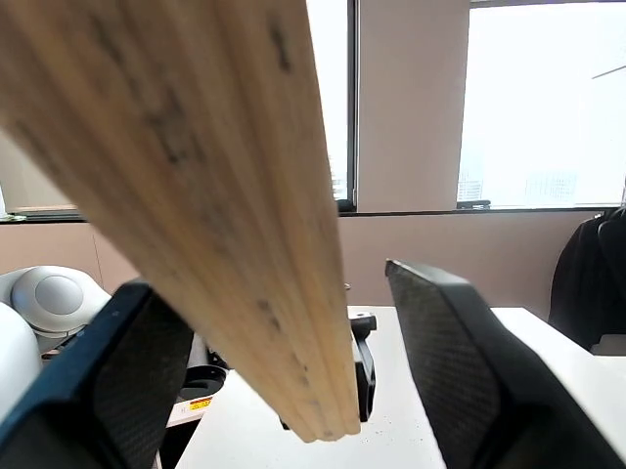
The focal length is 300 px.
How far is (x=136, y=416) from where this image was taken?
0.213 feet

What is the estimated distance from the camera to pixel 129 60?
43mm

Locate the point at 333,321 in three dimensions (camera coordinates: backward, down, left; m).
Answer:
(-0.083, 0.020, -0.008)

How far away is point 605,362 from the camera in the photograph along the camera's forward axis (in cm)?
60.1

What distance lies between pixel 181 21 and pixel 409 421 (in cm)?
56.8

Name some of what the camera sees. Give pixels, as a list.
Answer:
- bright window (548, 97)

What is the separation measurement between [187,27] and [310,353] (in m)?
0.08

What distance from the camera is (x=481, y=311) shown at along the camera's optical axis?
6.6 centimetres

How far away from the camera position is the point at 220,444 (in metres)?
0.45

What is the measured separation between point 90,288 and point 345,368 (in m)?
0.34

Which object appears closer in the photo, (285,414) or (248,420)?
(285,414)

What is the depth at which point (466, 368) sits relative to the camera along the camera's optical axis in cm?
6.1

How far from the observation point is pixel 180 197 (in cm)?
5.6

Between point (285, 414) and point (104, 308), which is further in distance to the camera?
point (285, 414)

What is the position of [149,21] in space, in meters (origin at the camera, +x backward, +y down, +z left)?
(-0.041, -0.032, 0.022)

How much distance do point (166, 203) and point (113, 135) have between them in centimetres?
1.3

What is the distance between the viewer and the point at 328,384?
0.10 m
